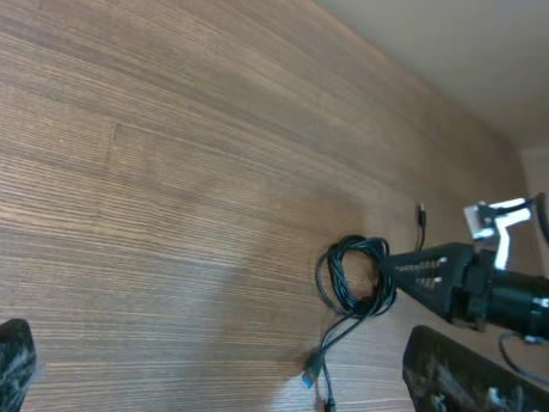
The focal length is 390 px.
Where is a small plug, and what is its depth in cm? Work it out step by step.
Pixel: (314, 363)
Edge pixels: (306, 384), (319, 350)
Size in pixels = √((319 - 306)² + (384 - 350)²) = 36 px
Physical size ≈ 3.5 cm
Depth = focal length × physical size / size in pixels = 390 × 3.5 / 36 = 37.9 cm
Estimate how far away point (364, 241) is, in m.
0.454
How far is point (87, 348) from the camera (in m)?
0.266
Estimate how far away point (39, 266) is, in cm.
26.0
